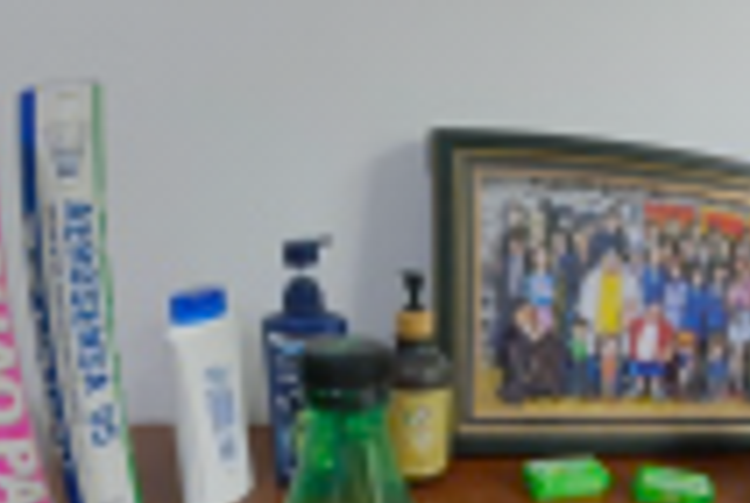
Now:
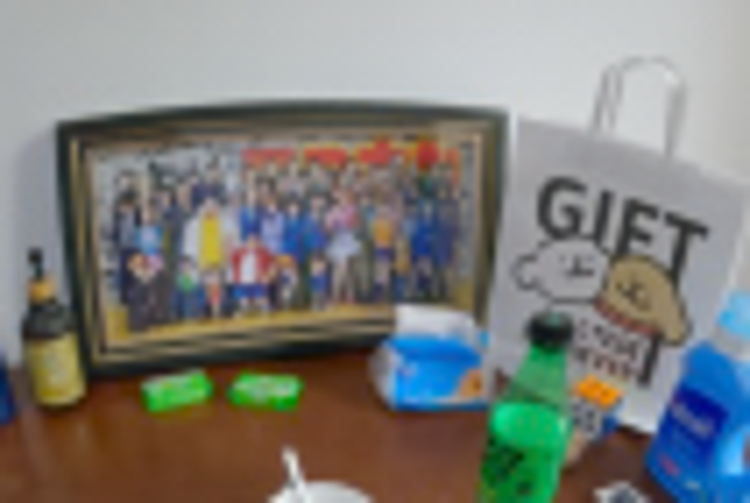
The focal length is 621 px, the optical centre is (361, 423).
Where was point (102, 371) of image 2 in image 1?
[468, 446]
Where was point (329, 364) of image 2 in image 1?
[730, 464]
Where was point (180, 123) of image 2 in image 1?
[571, 157]
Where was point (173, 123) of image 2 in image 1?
[564, 156]
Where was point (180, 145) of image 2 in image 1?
[575, 183]
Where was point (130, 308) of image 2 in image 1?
[508, 372]
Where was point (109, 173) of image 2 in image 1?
[495, 203]
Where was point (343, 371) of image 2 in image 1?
[745, 474]
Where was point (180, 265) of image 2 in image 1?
[573, 327]
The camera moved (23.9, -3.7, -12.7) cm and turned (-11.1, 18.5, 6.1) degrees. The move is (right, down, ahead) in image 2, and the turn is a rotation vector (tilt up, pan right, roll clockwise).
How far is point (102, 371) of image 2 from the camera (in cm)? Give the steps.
In image 1: (468, 446)
Lens distortion: too large to triangulate
Depth ≈ 79.1 cm
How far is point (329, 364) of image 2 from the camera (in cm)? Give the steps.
In image 1: (730, 464)
Lens distortion: too large to triangulate
Depth ≈ 86.7 cm
